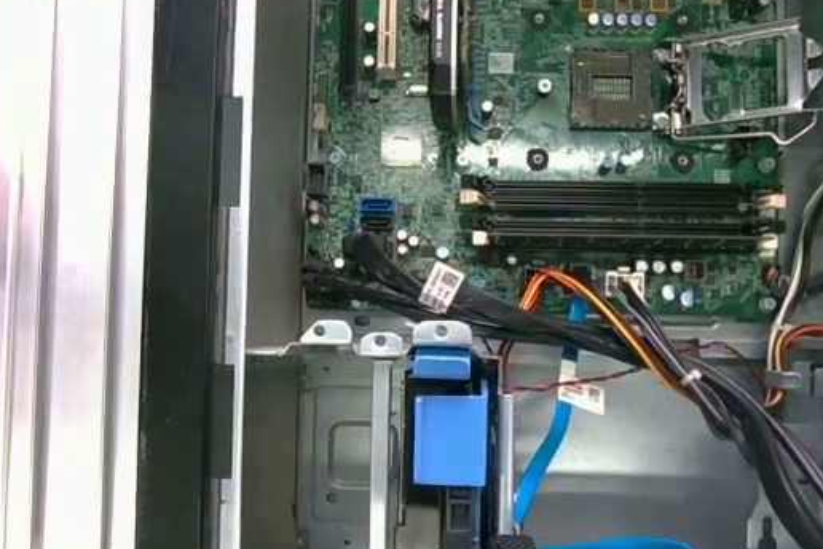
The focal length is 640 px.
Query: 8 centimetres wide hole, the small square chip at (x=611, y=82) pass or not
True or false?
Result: True.
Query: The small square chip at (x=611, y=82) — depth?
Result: 328 millimetres.
